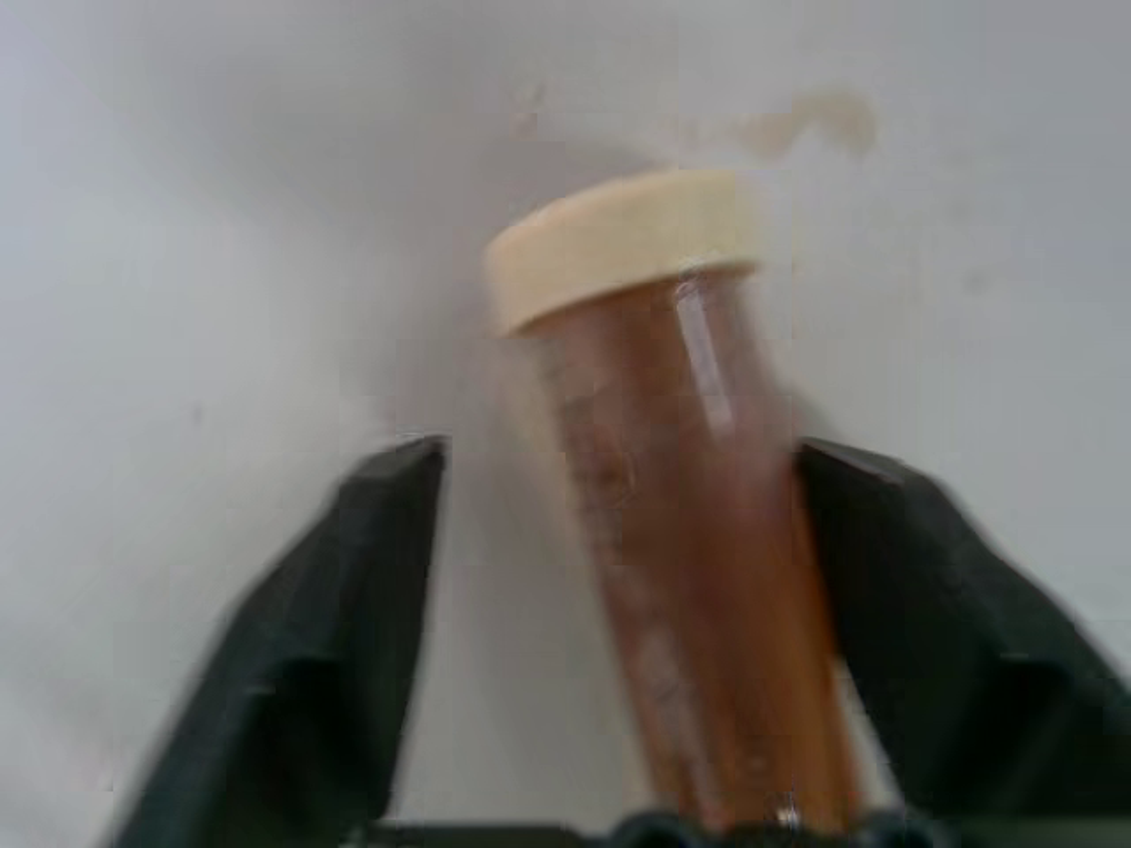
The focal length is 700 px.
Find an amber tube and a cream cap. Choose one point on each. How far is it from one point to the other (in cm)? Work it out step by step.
Amber tube: at (674, 431), depth ≈ 8.6 cm
Cream cap: at (614, 237), depth ≈ 8.4 cm
Offset in the image plane ≈ 2.5 cm
Depth offset = 8.6 - 8.4 = 0.2 cm
Straight-line distance = sqrt(offset in the image plane^2 + depth offset^2) = sqrt(2.5^2 + 0.2^2) = 2.5 cm
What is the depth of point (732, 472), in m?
0.086
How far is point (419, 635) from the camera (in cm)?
9.0
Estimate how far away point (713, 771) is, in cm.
8.6
